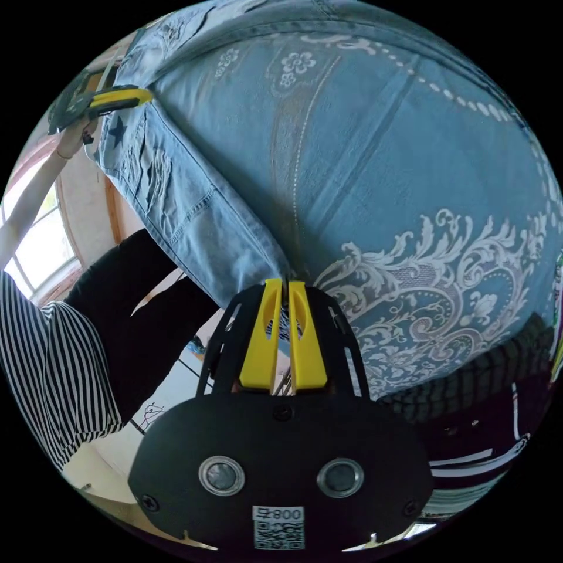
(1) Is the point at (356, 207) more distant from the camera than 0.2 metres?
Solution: Nope.
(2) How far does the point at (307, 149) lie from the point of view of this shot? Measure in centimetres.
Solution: Roughly 12.2 centimetres from the viewpoint.
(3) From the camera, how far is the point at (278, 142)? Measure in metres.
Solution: Depth: 0.128 metres.
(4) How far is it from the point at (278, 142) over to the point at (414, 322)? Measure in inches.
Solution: Just about 9.9 inches.
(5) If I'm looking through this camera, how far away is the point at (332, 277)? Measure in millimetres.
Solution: 183 millimetres.
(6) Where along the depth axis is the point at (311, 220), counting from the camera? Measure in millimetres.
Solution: The depth is 158 millimetres.
